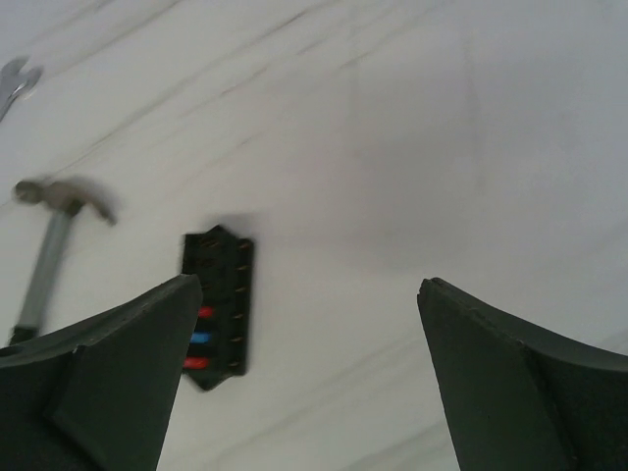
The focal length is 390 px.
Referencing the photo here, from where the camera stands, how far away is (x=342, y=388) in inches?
9.76

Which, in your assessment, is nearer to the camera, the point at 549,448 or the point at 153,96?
the point at 549,448

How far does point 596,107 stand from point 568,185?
69 mm

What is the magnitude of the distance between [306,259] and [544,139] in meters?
0.195

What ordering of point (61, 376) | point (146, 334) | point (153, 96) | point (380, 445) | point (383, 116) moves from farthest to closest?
1. point (153, 96)
2. point (383, 116)
3. point (380, 445)
4. point (146, 334)
5. point (61, 376)

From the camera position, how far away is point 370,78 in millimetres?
310

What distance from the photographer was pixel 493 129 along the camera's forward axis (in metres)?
0.286

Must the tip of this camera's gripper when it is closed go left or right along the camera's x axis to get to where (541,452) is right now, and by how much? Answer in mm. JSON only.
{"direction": "right", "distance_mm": 49}

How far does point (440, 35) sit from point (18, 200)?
1.185 ft

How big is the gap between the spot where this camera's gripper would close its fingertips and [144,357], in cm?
6.4

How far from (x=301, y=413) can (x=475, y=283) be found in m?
0.143

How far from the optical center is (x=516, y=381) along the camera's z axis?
0.080 m

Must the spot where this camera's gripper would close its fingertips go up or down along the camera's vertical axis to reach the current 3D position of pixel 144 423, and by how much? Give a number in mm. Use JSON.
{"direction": "down", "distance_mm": 31}

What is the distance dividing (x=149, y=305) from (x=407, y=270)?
19.2 centimetres

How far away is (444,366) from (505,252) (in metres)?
0.167

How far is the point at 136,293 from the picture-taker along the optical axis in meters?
0.281

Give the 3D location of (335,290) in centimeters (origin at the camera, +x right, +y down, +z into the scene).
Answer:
(1.3, 3.6, 26.6)

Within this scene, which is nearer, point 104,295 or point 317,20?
point 104,295

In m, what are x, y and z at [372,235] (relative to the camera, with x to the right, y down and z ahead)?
(0.039, -0.001, 0.274)

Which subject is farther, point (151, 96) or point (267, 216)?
point (151, 96)

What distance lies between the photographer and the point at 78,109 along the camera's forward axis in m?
0.334

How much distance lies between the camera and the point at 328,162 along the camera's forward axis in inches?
11.55

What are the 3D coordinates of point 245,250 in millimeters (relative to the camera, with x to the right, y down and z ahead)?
(-50, 9, 274)

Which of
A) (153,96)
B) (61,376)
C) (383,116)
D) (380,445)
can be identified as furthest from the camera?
(153,96)

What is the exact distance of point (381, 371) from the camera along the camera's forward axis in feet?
0.815

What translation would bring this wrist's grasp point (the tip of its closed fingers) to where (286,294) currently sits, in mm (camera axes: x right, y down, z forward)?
(-16, 22, 120)

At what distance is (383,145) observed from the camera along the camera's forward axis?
0.959 feet
